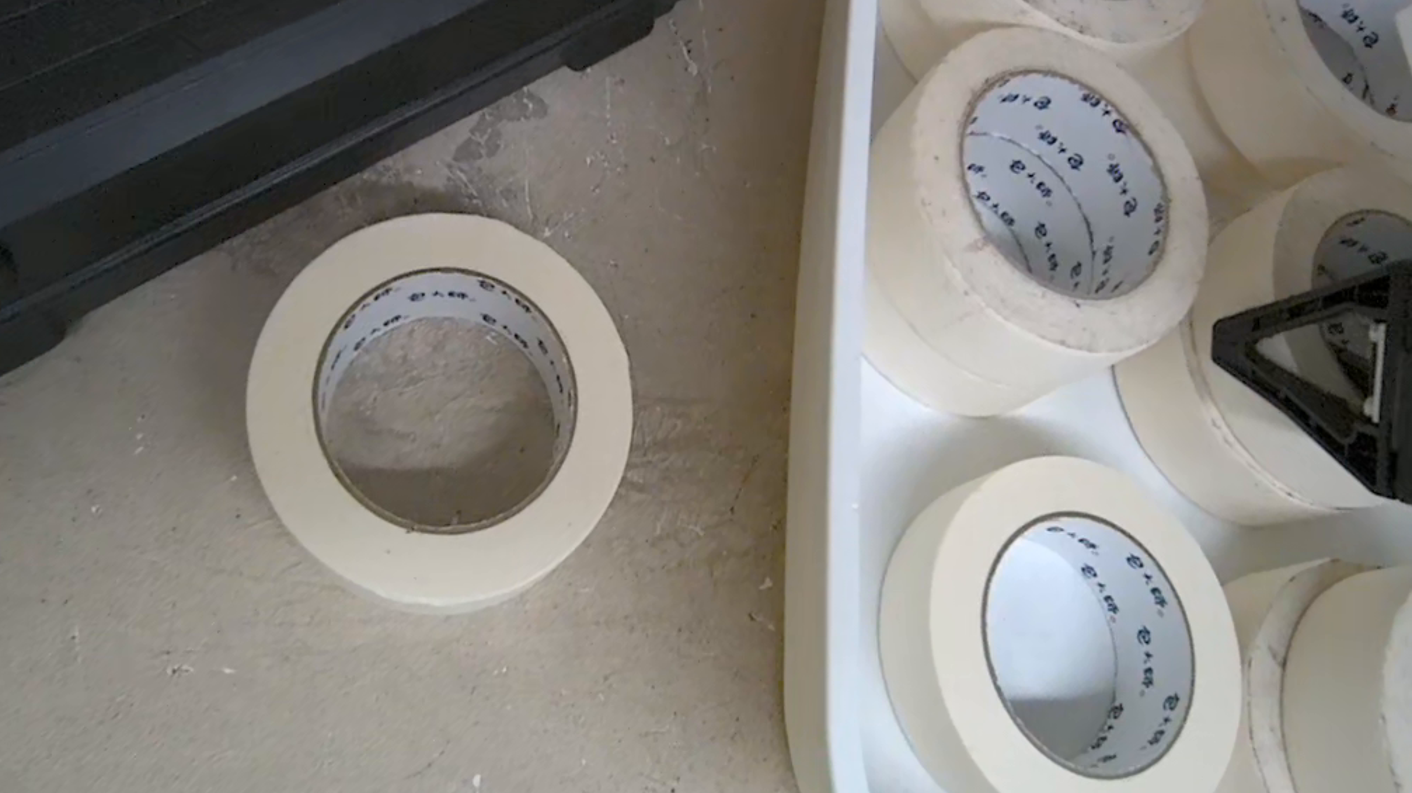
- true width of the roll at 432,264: 11.6 cm
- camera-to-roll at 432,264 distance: 30.2 cm
